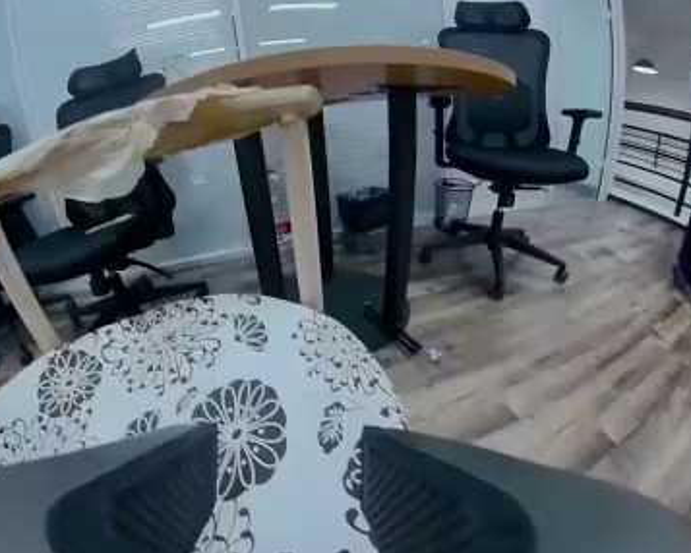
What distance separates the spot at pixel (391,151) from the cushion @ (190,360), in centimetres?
Around 70.2 centimetres, point to point.
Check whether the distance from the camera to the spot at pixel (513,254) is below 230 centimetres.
Yes
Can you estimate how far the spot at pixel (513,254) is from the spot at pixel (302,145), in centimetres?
Best guess: 150.1 centimetres.
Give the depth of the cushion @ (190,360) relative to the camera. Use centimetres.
That's 25.4 centimetres.
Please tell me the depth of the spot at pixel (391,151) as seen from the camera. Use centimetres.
It's about 74.8 centimetres away.
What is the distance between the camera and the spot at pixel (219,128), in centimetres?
The spot at pixel (219,128) sits about 24.5 centimetres away.
